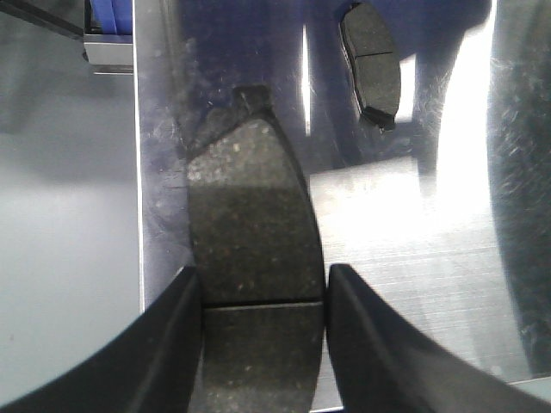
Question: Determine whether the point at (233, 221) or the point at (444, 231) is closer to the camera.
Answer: The point at (233, 221).

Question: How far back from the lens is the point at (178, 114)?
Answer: 31.4 cm.

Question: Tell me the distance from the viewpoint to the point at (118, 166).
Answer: 113.8 cm.

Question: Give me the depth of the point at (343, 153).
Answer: 31.4 cm.

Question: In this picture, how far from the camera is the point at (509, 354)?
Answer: 27.8 cm.

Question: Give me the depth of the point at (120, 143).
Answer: 115.3 cm.

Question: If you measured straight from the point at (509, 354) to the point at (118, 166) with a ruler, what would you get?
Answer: 103.4 cm.

